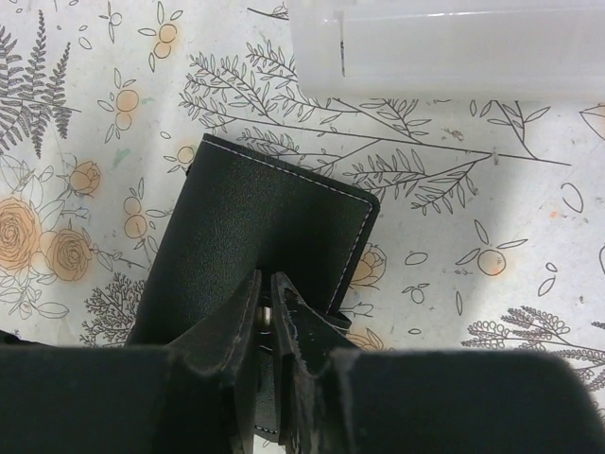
(1) Which is closer to where the photo was taken from, the surface at (376, 86) or the surface at (381, 103)?
Solution: the surface at (376, 86)
(2) How far into the scene is the surface at (269, 248), counting from the camera? Use millimetres.
Solution: around 155 mm
(3) Work out how far the surface at (376, 86) is from the surface at (168, 206). Use millimetres.
Solution: around 105 mm
(4) Checking: how far is the surface at (269, 248) from the surface at (574, 194)? Use millimetres.
Solution: around 106 mm
(5) Give me the depth of the surface at (233, 288). Use millimetres.
Solution: around 153 mm
(6) Checking: how far is the surface at (168, 206) from my camera right now? Use millimetres.
Solution: around 183 mm
